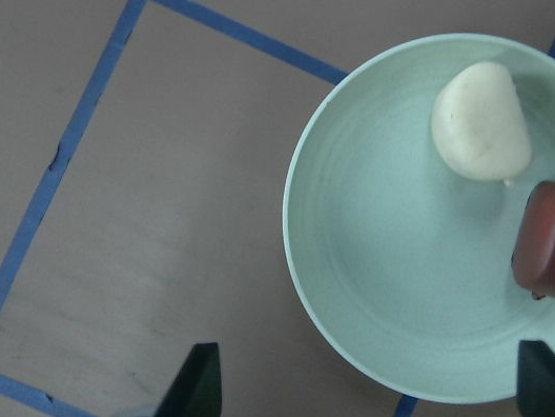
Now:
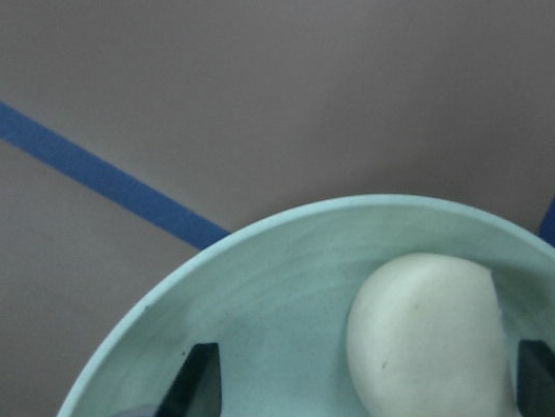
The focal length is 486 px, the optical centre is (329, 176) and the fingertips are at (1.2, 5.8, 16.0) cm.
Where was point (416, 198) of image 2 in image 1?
[462, 34]
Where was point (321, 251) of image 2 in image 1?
[410, 80]
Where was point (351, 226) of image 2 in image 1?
[426, 60]
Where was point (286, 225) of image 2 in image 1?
[388, 59]
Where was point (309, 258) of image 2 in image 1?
[404, 85]
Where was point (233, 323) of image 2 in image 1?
[367, 125]
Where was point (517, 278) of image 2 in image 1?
[531, 83]
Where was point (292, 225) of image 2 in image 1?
[392, 60]
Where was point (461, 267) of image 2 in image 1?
[491, 67]
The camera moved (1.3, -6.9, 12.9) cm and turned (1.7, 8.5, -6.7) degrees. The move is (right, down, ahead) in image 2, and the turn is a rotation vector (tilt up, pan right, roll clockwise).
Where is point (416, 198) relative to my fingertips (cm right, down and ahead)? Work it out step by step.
Match in image 1: (462, 34)
Lens distortion: small
Corrected for the turn = (462, 34) rotated by (-1.7, -8.5, 6.7) degrees = (400, 65)
Shift in y = 65 - 198 = -133 px
Pixels from centre = 65 - 176 = -111 px
Depth = (focal length * move down - pixels from centre * move ahead) / shift = (486 * (-6.9) - (-111) * 12.9) / (-133) = (-3353.4 - (-1431.9)) / (-133) = -1921.5 / (-133) = 14.4 cm
Right of the camera = (x - centre x) * depth / focal length = (416 - 329) * 14.4 / 486 = 2.6 cm
Down from the camera = (y - centre y) * depth / focal length = (198 - 176) * 14.4 / 486 = 0.7 cm
From the fingertips = (right, down, depth) - fingertips = (2.6, 0.7, 14.4) - (1.2, 5.8, 16.0) = (1.4, -5.1, -1.6) cm
Would closing now pinch that exact spot? no
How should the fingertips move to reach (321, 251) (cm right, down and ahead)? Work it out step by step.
Match in image 1: (410, 80)
Lens distortion: small
Corrected for the turn = (410, 80) rotated by (-1.7, -8.5, 6.7) degrees = (347, 102)
Shift in y = 102 - 251 = -149 px
Pixels from centre = 102 - 176 = -74 px
Depth = (focal length * move down - pixels from centre * move ahead) / shift = (486 * (-6.9) - (-74) * 12.9) / (-149) = (-3353.4 - (-954.6)) / (-149) = -2398.8 / (-149) = 16.1 cm
Right of the camera = (x - centre x) * depth / focal length = (321 - 329) * 16.1 / 486 = -0.3 cm
Down from the camera = (y - centre y) * depth / focal length = (251 - 176) * 16.1 / 486 = 2.5 cm
From the fingertips = (right, down, depth) - fingertips = (-0.3, 2.5, 16.1) - (1.2, 5.8, 16.0) = (-1.5, -3.3, 0.1) cm
Would closing now pinch that exact spot? no
